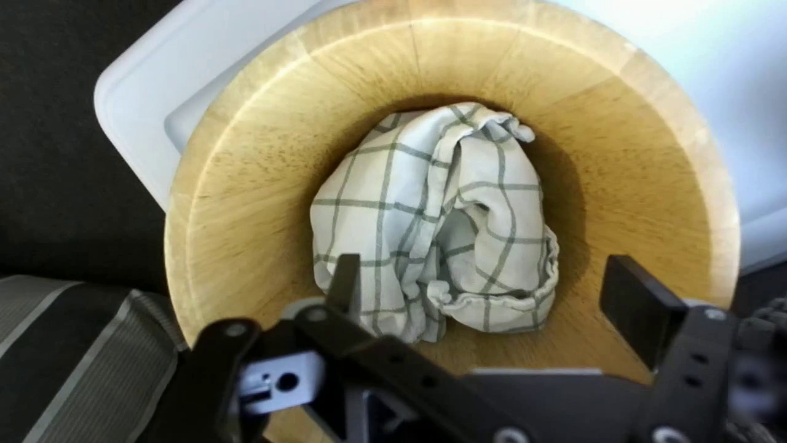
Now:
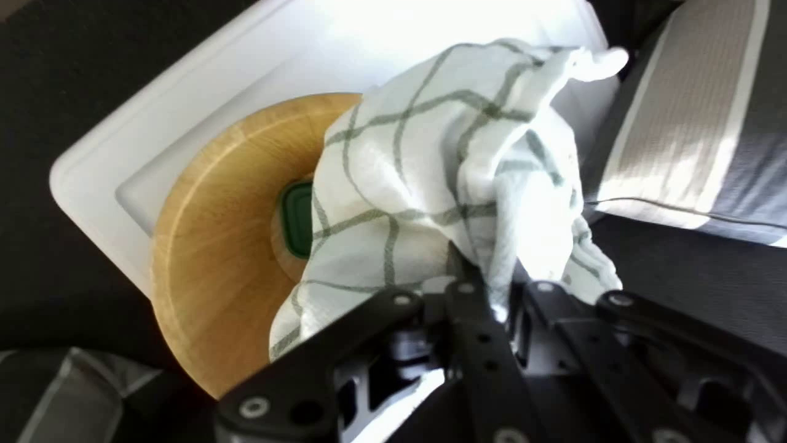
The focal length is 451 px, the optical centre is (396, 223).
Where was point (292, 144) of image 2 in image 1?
[383, 76]
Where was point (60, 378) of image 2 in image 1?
[116, 321]
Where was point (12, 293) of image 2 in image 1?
[80, 222]
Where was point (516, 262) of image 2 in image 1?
moved
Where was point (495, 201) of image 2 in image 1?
moved
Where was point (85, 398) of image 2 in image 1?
[138, 346]
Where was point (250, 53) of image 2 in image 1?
out of view
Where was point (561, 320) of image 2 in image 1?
on the gripper
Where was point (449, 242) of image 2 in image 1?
moved
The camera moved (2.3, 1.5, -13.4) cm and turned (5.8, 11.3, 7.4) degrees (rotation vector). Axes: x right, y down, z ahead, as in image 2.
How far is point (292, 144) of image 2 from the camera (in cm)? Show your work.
Same point in image 1: (383, 76)
Lens distortion: small
With the camera's turn undone = (383, 76) rotated by (-5.8, -11.3, -7.4) degrees = (278, 130)
Parallax in x = 278 - 292 = -14 px
Pixels from centre = 278 - 396 = -118 px
Depth = (focal length * move right - pixels from centre * move ahead) / parallax = (451 * 2.3 - (-118) * (-13.4)) / (-14) = (1037.3 - 1581.2) / (-14) = -543.9 / (-14) = 38.9 cm
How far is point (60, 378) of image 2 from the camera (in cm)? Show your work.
Same point in image 1: (116, 321)
Lens distortion: small
With the camera's turn undone = (116, 321) rotated by (-5.8, -11.3, -7.4) degrees = (-18, 440)
Parallax in x = -18 - 60 = -78 px
Pixels from centre = -18 - 396 = -414 px
Depth = (focal length * move right - pixels from centre * move ahead) / parallax = (451 * 2.3 - (-414) * (-13.4)) / (-78) = (1037.3 - 5547.6) / (-78) = -4510.3 / (-78) = 57.8 cm
